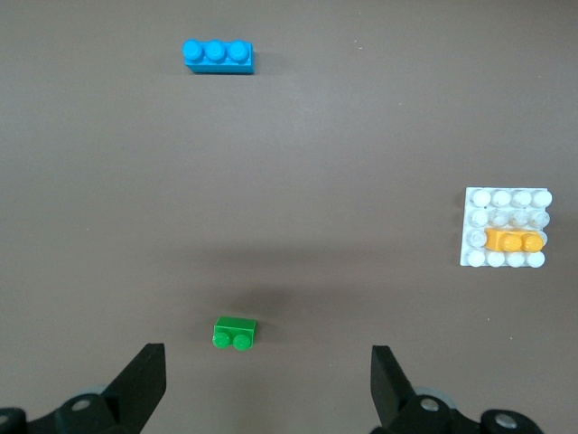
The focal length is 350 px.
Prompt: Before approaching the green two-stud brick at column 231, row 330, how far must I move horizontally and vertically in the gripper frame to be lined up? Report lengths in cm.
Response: 8.3cm left, 13.9cm down.

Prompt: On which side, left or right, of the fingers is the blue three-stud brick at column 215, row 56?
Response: Left.

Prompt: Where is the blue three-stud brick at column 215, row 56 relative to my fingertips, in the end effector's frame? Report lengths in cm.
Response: 9.5cm left, 25.8cm up, 33.5cm forward.

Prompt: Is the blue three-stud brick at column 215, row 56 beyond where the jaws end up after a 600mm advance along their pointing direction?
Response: No.

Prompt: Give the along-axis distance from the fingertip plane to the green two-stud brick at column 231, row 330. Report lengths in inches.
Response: 14.4in.

